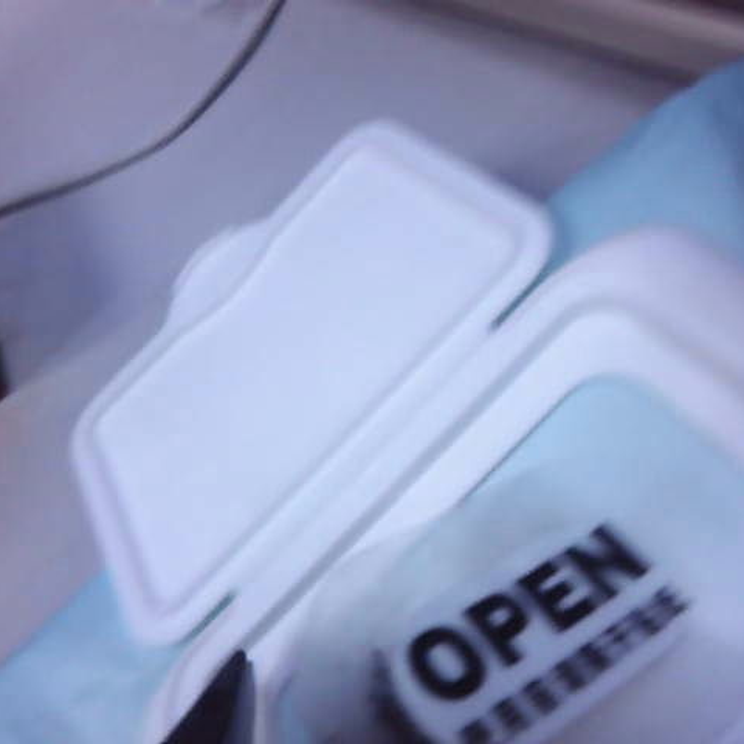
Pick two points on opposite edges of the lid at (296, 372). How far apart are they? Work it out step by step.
Real size ~ 10.2 cm
Edge pixels: (127, 615), (448, 157)
Size in pixels = sqrt((448 - 127)**2 + (615 - 157)**2) = 559 px
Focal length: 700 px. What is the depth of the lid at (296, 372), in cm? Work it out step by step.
Distance from the camera = focal length * real size / size in pixels = 700 * 10.2 / 559 = 12.8 cm
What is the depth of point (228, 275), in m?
0.156
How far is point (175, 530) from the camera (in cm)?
12.8
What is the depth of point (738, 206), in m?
0.116
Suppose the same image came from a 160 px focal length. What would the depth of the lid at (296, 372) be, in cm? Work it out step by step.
Distance from the camera = focal length * real size / size in pixels = 160 * 10.2 / 559 = 2.9 cm
